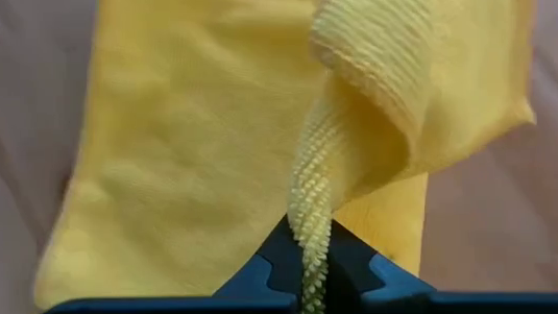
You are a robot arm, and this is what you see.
[request] Estimate how far the spot at pixel (493, 214) lies from the spot at pixel (55, 123) in the physical scene.
(a) 4.8in (b) 9.2in
[reply] b
[request] What distance is the spot at pixel (493, 214) from the camera at?
(a) 3.2in (b) 6.4in
[reply] b
[request] Is the spot at pixel (407, 275) more distant from the camera than 1in?
(a) No (b) Yes
[reply] b
